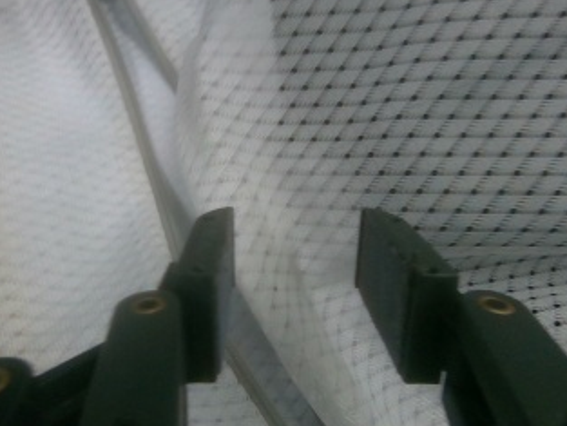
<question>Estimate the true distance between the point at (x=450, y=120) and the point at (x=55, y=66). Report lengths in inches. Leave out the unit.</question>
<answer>7</answer>
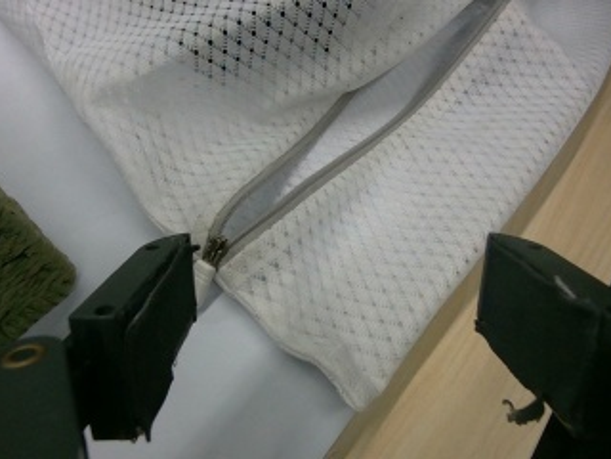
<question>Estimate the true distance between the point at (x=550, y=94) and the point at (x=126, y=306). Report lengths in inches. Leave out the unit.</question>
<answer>9</answer>
